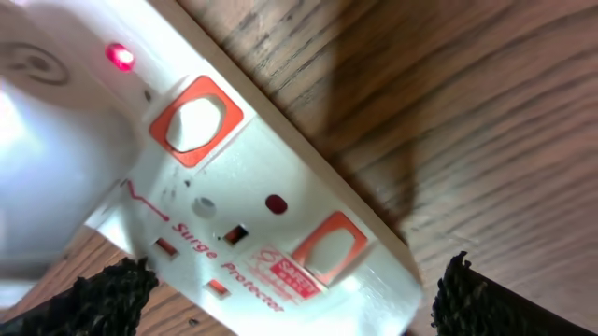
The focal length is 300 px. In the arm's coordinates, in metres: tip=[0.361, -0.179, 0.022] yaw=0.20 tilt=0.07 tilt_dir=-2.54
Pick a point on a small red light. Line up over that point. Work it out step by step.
Small red light: at (118, 56)
Going straight down, the gripper lands at: (295, 276)
Error right in the image ≈ -0.043 m
Error up in the image ≈ 0.065 m
Image right, in the arm's axes = (cos(yaw), sin(yaw)) = (cos(0.20), sin(0.20)) = (0.980, 0.199)
Image up, in the arm's axes = (-sin(yaw), cos(yaw)) = (-0.199, 0.980)
Move = error right * image right + error up * image up = -0.043 * (0.980, 0.199) + 0.065 * (-0.199, 0.980) = (-0.055, 0.055) m
Goal = tip + move = (0.361, -0.179) + (-0.055, 0.055) = (0.306, -0.124) m
Distance to move = sqrt((-0.055)^2 + 0.055^2) = 0.078 m
Lined up already (within 0.02 m)? 0.078 >= 0.02, so no
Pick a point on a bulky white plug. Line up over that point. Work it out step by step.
Bulky white plug: at (47, 149)
Going straight down, the gripper lands at: (295, 276)
Error right in the image ≈ -0.039 m
Error up in the image ≈ 0.054 m
Image right, in the arm's axes = (cos(yaw), sin(yaw)) = (cos(0.20), sin(0.20)) = (0.980, 0.199)
Image up, in the arm's axes = (-sin(yaw), cos(yaw)) = (-0.199, 0.980)
Move = error right * image right + error up * image up = -0.039 * (0.980, 0.199) + 0.054 * (-0.199, 0.980) = (-0.049, 0.045) m
Goal = tip + move = (0.361, -0.179) + (-0.049, 0.045) = (0.312, -0.134) m
Distance to move = sqrt((-0.049)^2 + 0.045^2) = 0.067 m
Lined up already (within 0.02 m)? 0.067 >= 0.02, so no
